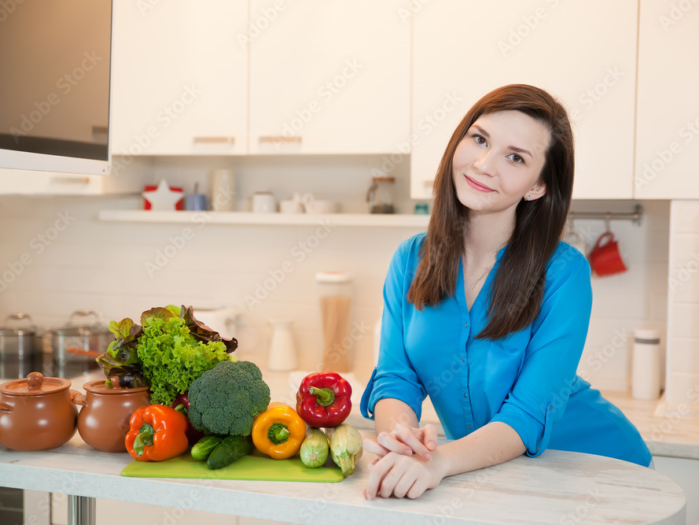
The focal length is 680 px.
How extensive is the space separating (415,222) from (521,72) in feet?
1.96

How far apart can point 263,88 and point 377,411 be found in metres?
1.39

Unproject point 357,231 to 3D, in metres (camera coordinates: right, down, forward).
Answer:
(0.03, -0.12, 2.67)

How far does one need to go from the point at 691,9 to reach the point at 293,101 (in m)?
1.26

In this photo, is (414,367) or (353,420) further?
(353,420)

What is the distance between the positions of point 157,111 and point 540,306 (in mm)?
1695

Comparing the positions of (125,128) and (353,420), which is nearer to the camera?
(353,420)

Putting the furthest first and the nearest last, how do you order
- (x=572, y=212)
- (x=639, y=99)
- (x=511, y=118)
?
(x=572, y=212) → (x=639, y=99) → (x=511, y=118)

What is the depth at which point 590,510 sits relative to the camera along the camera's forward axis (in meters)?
0.92

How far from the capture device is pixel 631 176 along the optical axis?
6.69 ft

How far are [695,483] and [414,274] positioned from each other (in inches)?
44.0

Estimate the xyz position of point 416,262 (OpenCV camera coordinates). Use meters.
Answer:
(0.15, 0.00, 1.49)

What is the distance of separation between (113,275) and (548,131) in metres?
2.15

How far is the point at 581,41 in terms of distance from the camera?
6.73 feet

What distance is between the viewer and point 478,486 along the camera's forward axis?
3.30ft

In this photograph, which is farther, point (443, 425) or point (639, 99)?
point (639, 99)

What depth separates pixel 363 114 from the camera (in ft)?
7.44

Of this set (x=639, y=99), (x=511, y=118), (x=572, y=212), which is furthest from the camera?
(x=572, y=212)

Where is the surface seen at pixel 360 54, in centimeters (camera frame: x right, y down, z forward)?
(4, -69, 225)

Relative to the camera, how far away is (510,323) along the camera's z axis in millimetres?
1303

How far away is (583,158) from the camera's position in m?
2.07

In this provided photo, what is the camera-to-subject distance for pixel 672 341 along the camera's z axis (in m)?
2.06

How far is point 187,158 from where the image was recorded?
283 centimetres
